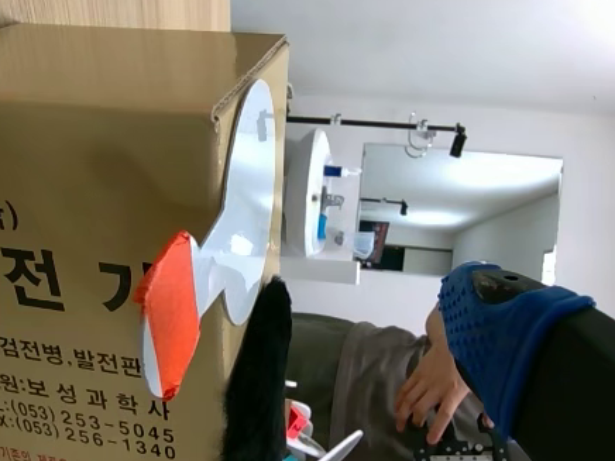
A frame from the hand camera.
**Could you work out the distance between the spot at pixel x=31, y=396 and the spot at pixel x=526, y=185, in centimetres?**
278.2 centimetres

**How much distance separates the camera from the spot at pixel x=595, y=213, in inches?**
101.0 inches

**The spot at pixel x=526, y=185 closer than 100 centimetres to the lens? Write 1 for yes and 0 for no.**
0

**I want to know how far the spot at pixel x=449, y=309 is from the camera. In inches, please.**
4.4 inches

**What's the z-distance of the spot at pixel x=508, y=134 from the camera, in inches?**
102.8 inches

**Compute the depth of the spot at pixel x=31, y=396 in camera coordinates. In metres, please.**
0.167 metres

